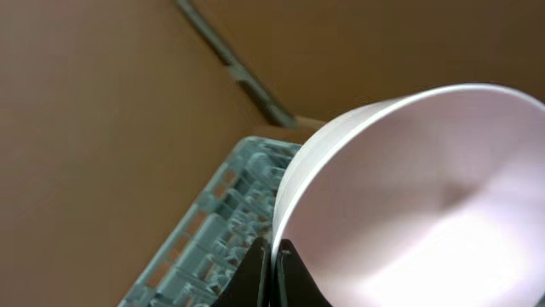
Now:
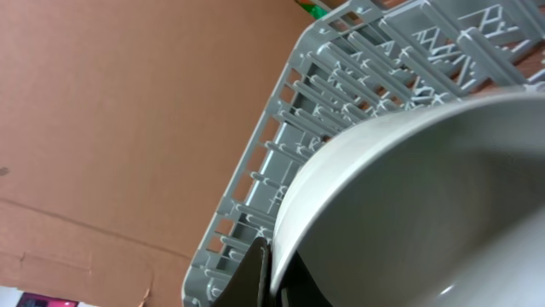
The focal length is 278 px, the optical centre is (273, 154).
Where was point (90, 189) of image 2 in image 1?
out of view
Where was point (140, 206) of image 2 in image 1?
[19, 270]
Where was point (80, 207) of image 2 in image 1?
out of view
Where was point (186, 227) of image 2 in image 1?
[74, 293]
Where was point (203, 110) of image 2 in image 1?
[126, 172]
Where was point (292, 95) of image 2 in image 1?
[222, 192]
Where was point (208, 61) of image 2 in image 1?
[144, 126]
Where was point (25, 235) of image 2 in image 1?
out of view
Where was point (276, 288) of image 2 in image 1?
on the gripper
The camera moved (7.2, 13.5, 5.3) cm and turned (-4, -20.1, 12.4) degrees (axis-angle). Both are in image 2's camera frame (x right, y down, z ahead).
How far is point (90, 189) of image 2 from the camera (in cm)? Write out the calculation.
In image 1: out of view, so can't triangulate
Estimated depth ≈ 55.0 cm
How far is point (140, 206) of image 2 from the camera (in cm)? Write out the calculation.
In image 1: (19, 270)
Lens distortion: small
With the camera's turn undone = (19, 270) rotated by (4, 20.1, -12.4) degrees = (183, 260)
Shift in y = 260 - 206 = 54 px
Pixels from centre = 260 - 154 = 106 px
Depth = (focal length * move down - pixels from centre * move ahead) / shift = (278 * 13.5 - 106 * 5.3) / 54 = (3753 - 561.8) / 54 = 3191.2 / 54 = 59.1 cm
